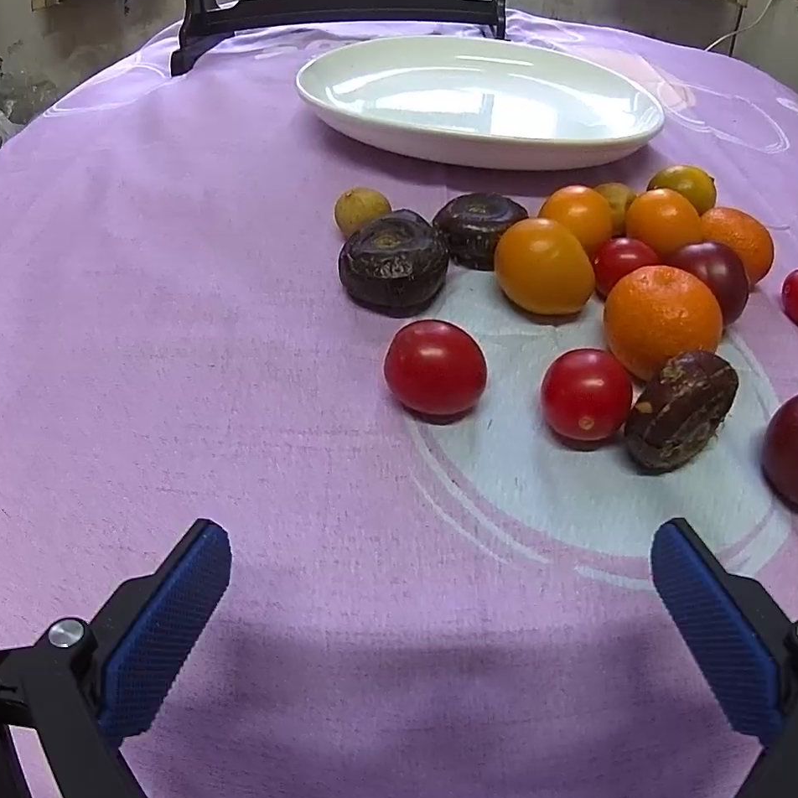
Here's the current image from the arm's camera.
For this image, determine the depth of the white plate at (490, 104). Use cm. Around 34.1 cm.
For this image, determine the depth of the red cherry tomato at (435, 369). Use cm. Around 15.4 cm.
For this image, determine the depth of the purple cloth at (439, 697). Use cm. Around 11.3 cm.
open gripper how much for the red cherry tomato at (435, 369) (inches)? Roughly 1.3 in.
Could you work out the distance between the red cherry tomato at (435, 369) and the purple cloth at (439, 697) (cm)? About 9.3 cm apart.
